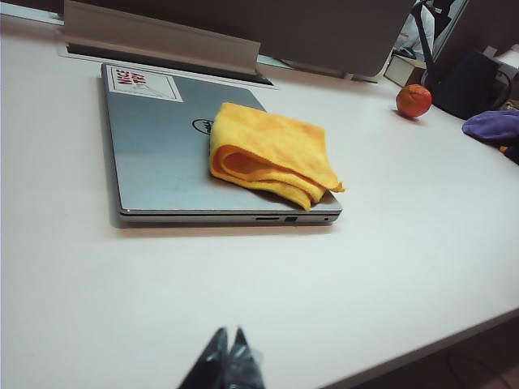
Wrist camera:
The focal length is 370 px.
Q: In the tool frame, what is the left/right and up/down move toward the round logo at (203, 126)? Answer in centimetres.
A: 7.3 centimeters to the left, then 6.7 centimeters down.
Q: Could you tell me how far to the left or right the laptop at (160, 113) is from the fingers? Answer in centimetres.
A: 12.3 centimeters to the left.
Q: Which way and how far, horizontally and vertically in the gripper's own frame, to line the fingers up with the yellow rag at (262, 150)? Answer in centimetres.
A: 0.2 centimeters to the right, then 6.3 centimeters down.
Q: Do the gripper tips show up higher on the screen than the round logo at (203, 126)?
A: No.
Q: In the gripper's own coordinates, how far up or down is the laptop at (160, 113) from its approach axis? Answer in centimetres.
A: 5.0 centimeters down.
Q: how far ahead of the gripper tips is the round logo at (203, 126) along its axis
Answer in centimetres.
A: 37.6 centimeters.
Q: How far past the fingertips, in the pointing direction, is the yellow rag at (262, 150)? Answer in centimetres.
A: 28.9 centimeters.
